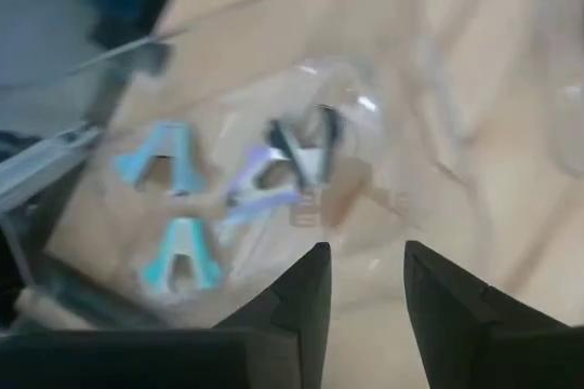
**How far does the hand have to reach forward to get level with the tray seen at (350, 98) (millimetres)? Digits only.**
174

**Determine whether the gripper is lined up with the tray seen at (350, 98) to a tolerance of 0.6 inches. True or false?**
False.

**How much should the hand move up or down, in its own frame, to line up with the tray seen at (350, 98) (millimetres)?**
32 up

